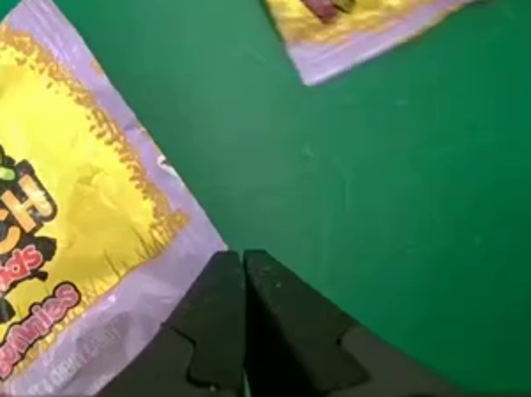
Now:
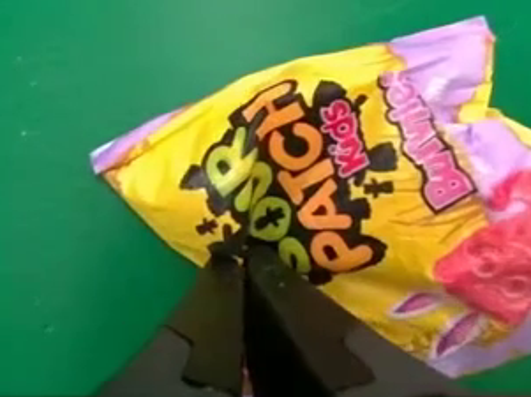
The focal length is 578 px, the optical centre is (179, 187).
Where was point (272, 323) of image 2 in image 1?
on the gripper
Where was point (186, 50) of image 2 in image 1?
out of view
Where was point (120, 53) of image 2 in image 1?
out of view
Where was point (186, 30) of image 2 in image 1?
out of view
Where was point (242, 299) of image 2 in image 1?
on the gripper
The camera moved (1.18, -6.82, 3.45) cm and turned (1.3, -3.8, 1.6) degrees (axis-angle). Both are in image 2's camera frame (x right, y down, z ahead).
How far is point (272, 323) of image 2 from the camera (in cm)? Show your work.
In image 1: it moves with the camera, so can't triangulate
Depth ≈ 7.9 cm
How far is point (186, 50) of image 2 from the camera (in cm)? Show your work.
In image 1: out of view, so can't triangulate
Depth ≈ 11.5 cm
